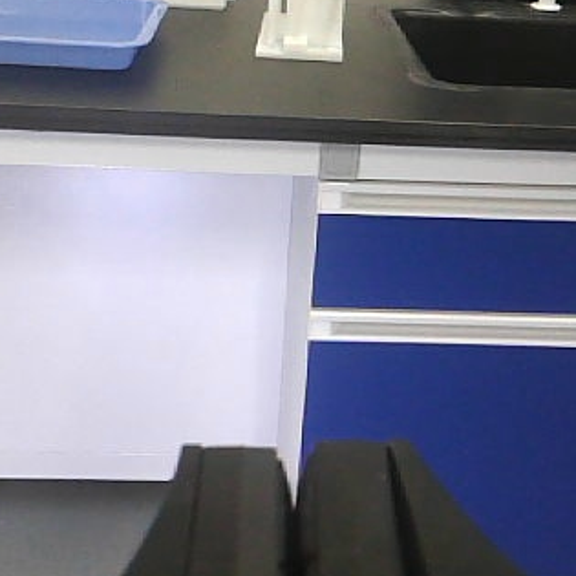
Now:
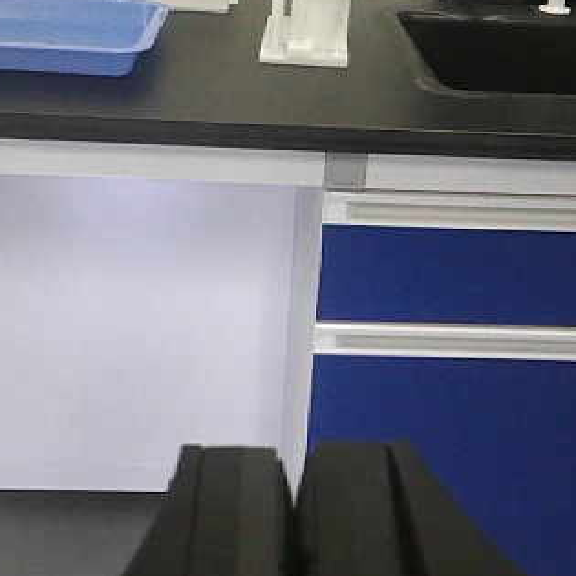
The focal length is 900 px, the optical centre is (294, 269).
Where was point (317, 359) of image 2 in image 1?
[312, 345]
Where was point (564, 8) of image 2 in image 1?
[555, 5]
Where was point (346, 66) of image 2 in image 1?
[341, 61]
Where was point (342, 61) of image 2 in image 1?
[337, 55]
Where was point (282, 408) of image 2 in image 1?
[279, 394]
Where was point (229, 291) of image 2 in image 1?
[226, 283]
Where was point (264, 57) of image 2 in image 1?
[260, 52]
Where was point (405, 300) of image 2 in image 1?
[398, 288]
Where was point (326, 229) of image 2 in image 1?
[321, 218]
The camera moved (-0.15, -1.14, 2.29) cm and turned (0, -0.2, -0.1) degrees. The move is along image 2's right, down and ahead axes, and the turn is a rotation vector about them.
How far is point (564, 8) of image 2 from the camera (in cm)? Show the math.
Match in image 1: (555, 5)
Lens distortion: small
With the camera's turn undone = (555, 5) rotated by (0, 0.2, 0.1) degrees = (559, 5)
Shift in x = 559 - 564 = -5 px, too small to triangulate
Estimated depth ≈ 134.3 cm
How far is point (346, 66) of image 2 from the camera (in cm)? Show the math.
Match in image 1: (341, 61)
Lens distortion: small
With the camera's turn undone = (341, 61) rotated by (0, 0.2, 0.1) degrees = (345, 61)
Shift in y = 61 - 66 = -5 px, too small to triangulate
Estimated depth ≈ 100.0 cm
